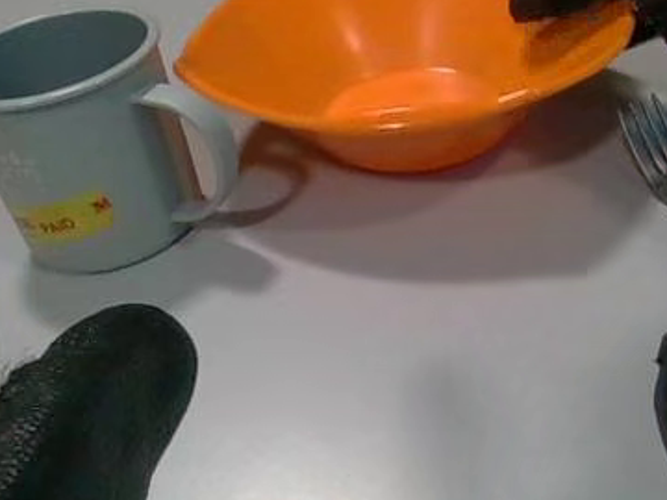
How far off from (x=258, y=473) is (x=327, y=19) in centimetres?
24.6

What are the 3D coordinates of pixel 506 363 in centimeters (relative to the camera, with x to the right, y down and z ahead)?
(5.5, 3.6, 23.9)

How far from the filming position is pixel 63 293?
30.1 centimetres

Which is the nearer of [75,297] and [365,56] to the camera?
[75,297]

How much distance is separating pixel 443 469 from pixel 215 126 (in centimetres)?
14.7

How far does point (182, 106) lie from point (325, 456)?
0.133 metres

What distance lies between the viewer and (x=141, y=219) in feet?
0.949

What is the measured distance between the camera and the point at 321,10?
0.387 metres

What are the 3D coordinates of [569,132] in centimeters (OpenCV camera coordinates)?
(10.3, -5.1, 32.8)

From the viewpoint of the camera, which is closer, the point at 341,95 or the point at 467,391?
the point at 467,391

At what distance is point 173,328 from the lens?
97 millimetres

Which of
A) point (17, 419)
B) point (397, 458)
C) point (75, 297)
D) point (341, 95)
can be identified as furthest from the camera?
point (341, 95)

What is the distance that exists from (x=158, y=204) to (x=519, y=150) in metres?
0.152

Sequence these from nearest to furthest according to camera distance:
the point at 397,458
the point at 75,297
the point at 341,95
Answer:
1. the point at 397,458
2. the point at 75,297
3. the point at 341,95

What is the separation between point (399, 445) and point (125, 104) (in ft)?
0.482

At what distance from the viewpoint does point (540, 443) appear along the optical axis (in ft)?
0.701

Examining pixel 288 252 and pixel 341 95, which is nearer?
pixel 288 252

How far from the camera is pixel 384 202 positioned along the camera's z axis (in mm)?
315

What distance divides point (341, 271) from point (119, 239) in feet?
0.279

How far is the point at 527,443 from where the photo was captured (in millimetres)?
215

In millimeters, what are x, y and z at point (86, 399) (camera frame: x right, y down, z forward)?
(-24, 14, 73)

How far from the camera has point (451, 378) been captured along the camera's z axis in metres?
0.238

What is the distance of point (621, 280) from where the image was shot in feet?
0.849
